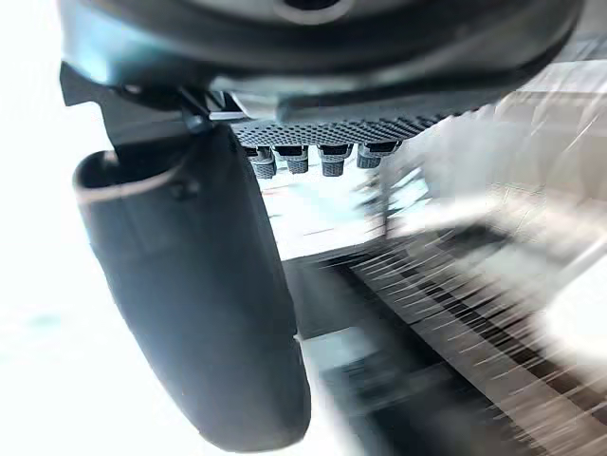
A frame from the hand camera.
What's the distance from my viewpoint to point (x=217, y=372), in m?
0.063 m.

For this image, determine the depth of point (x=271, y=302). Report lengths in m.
0.067 m.

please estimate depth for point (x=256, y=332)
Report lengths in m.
0.064 m.

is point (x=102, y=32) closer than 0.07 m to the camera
Yes.

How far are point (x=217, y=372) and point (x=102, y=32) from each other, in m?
0.064 m.

